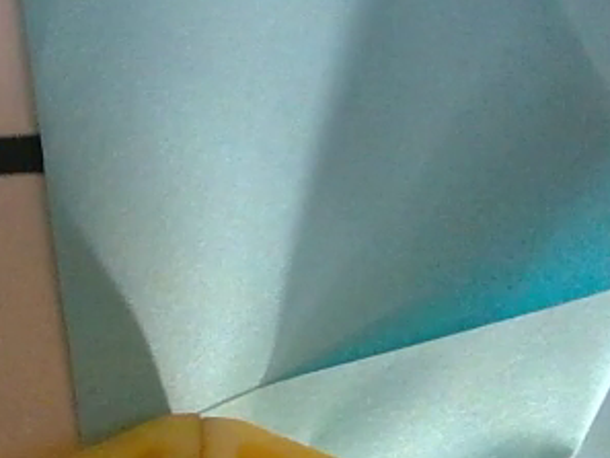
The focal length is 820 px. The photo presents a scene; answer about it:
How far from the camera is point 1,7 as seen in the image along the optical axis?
0.074m

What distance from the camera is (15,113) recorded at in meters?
0.077

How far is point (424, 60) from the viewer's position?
108 mm

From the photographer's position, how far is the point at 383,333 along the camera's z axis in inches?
4.39

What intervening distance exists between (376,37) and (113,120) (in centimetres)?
3.7

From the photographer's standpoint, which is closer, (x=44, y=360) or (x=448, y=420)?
(x=44, y=360)

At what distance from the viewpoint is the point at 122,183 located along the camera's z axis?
85 mm

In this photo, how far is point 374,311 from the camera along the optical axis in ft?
0.361

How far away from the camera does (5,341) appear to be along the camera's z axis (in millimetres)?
81

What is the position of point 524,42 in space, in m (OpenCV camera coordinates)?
(0.031, -0.027, 0.119)

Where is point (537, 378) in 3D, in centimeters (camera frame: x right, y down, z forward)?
(3.5, 2.3, 13.2)

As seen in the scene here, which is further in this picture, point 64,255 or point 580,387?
point 580,387

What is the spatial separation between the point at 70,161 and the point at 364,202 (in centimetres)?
4.0

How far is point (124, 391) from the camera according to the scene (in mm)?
90

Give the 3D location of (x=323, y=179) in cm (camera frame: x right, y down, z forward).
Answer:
(0.2, -0.6, 10.1)

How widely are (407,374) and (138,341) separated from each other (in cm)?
4.2

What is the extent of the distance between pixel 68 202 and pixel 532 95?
7.1cm

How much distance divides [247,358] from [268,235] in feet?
0.049

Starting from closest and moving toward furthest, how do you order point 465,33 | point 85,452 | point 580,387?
1. point 85,452
2. point 465,33
3. point 580,387

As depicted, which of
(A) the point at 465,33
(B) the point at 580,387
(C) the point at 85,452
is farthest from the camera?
(B) the point at 580,387

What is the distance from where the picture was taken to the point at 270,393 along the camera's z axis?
102mm

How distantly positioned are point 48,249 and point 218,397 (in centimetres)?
2.9
